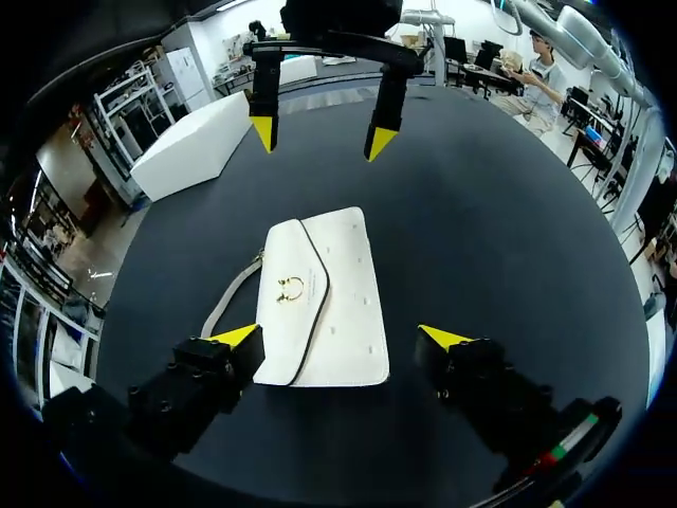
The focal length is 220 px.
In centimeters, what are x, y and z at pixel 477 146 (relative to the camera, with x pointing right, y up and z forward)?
(34.7, 26.4, 43.3)

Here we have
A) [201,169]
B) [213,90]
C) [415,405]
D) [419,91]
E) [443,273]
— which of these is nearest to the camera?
[415,405]

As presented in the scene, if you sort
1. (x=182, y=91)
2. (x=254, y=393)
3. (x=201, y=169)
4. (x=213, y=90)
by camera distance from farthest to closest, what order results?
1. (x=213, y=90)
2. (x=182, y=91)
3. (x=201, y=169)
4. (x=254, y=393)

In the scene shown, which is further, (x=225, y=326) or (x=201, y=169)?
(x=201, y=169)

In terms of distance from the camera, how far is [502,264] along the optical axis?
0.859 feet

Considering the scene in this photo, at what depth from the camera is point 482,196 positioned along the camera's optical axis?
0.338m

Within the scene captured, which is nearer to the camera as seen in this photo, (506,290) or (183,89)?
(506,290)

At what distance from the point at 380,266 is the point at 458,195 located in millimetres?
204

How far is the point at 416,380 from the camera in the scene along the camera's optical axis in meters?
0.205

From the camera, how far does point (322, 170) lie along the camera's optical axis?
438 millimetres

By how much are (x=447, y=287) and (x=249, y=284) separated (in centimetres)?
27.5

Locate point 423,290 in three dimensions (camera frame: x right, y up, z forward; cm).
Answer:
(10.7, -4.7, 26.4)

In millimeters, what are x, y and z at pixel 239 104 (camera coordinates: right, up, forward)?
(-345, 519, 603)

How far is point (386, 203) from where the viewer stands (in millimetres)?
357

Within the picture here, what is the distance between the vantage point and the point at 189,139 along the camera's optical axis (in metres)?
0.411

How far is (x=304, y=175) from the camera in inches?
17.36

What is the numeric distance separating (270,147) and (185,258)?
0.312 meters

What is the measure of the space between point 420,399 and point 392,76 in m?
0.313

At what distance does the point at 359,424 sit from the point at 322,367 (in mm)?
88

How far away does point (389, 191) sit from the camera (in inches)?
14.73

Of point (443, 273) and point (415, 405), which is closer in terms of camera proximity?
point (415, 405)

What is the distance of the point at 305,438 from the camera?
181 millimetres

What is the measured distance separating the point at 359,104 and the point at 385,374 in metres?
0.800
